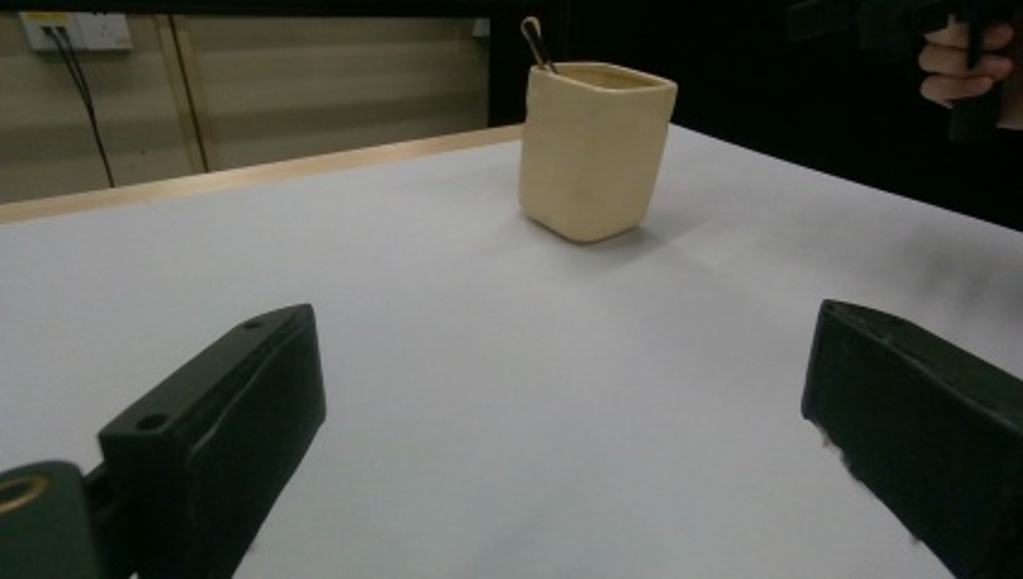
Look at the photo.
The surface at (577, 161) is 6.1 centimetres above the table.
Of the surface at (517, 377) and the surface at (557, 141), the surface at (557, 141) is higher.
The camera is 17.5 centimetres above the table.
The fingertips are 10.8 centimetres off the table.
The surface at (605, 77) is 10.0 centimetres above the table.
